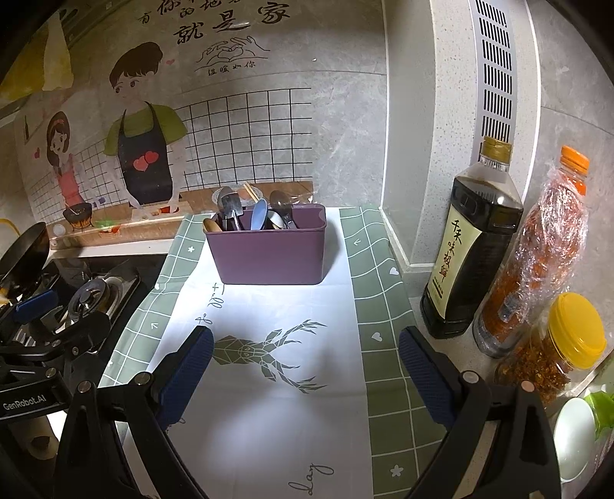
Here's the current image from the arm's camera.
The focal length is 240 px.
<question>Tell me how far into the scene the spot at pixel x=333, y=378 sits, measured from the camera.</question>
<answer>25.8 cm.</answer>
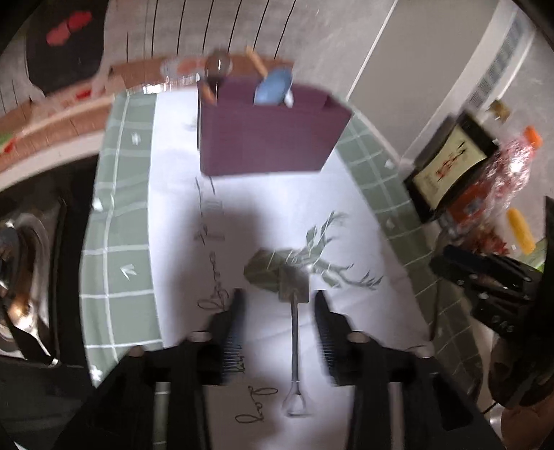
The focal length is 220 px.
<question>Tell me how far into the scene the spot at pixel x=183, y=119 sits, measured from the camera.</question>
<answer>29.0 cm.</answer>
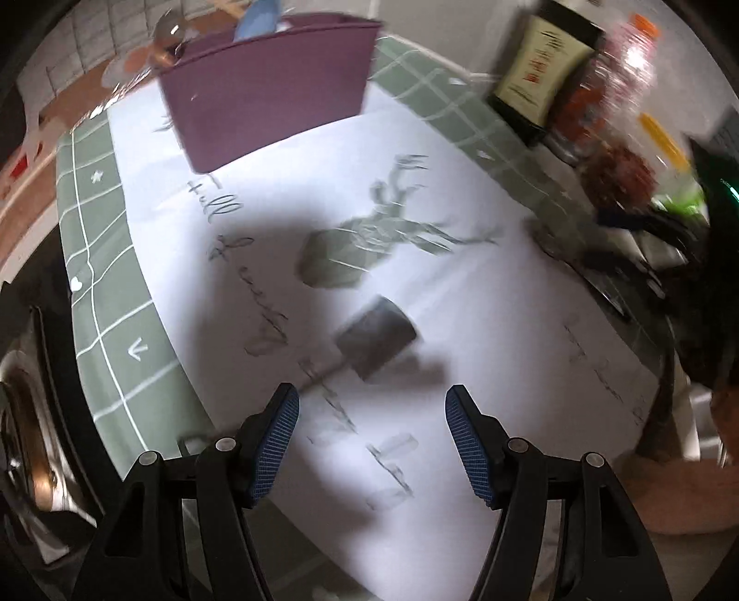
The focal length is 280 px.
<question>Tell me how far into the scene the spot at pixel x=321, y=247 sits, measured from the camera.</question>
<answer>17.9 cm.</answer>
